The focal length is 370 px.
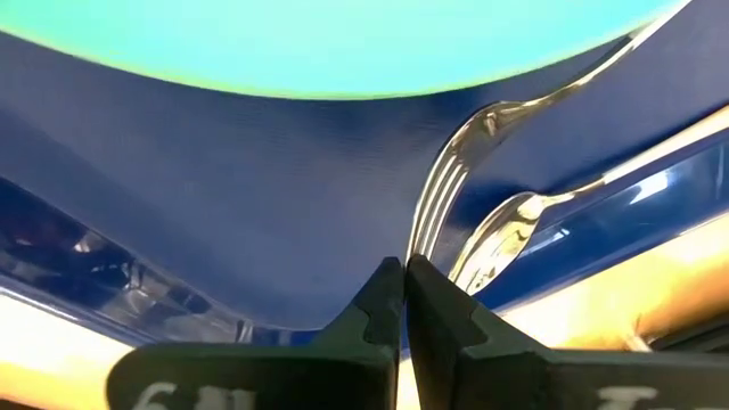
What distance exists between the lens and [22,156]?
0.111 meters

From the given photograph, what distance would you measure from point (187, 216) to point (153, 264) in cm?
2.9

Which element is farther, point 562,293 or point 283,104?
point 562,293

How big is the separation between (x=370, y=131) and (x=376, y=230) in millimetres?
46

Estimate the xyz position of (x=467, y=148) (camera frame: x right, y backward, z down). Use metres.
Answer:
(0.036, -0.132, -0.022)

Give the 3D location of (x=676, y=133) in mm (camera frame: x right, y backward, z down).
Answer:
(124, -146, -30)

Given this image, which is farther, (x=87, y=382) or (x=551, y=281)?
(x=87, y=382)

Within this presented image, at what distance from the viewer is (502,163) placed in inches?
5.59

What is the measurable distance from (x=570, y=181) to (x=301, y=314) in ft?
0.446

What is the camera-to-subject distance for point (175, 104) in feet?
0.363

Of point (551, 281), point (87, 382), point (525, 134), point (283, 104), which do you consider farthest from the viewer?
point (87, 382)

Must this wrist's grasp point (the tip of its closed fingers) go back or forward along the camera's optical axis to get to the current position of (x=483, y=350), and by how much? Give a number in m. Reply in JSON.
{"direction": "back", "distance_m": 0.053}

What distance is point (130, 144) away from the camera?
116 millimetres

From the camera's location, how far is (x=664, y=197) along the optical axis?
154 mm

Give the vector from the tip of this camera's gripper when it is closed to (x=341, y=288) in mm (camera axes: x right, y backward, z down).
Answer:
(-23, -65, 18)

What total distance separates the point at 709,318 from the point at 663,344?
0.121 ft

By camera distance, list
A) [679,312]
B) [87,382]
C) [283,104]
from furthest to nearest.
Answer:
[679,312]
[87,382]
[283,104]

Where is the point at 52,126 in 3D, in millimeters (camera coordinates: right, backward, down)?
(-94, -109, -25)

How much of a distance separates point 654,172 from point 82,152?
21.6 cm

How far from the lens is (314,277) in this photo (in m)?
0.167

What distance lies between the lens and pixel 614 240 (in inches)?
6.15

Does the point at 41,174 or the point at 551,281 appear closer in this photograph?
the point at 41,174

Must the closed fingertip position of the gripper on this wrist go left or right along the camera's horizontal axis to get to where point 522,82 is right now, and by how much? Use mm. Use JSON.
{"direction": "right", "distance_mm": 41}

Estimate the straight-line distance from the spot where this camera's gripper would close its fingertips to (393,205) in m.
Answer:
0.043

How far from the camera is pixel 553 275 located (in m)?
0.161

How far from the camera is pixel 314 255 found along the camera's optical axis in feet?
0.521

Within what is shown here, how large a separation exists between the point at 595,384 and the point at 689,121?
0.158 m
